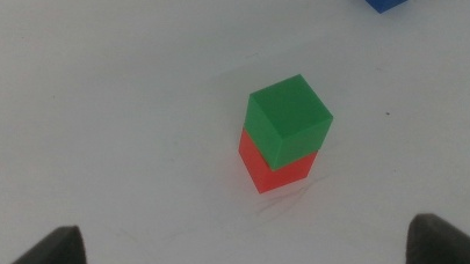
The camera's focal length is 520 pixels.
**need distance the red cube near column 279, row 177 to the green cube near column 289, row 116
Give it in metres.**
About 0.087 metres

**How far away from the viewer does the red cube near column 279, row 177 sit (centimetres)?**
About 47.5 centimetres

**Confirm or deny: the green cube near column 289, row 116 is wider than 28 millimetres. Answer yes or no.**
Yes

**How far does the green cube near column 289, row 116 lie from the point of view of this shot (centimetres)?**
About 40.7 centimetres

